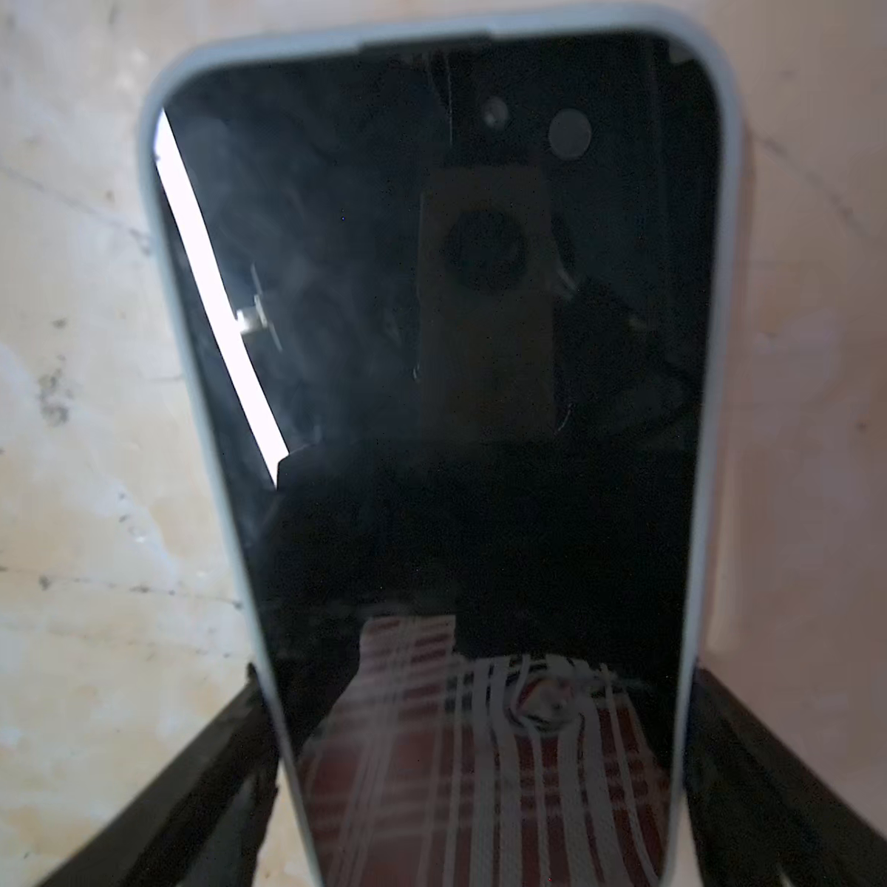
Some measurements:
### Find the left/right offset of the pale phone case at pixel column 730, row 168 relative to the tips of the gripper. I need it in centimetres. Leave out the unit. Count right as positive.
3.7

### vertical offset, wrist-cam image, gripper line to the pale phone case at pixel column 730, row 168
I need it in centimetres. Leave out the unit. Count down as positive.
-8.7

### How far must I push the gripper forward so the fingertips line up with the pale phone case at pixel column 730, row 168? I need it in centimetres. Leave out the unit.
1.8

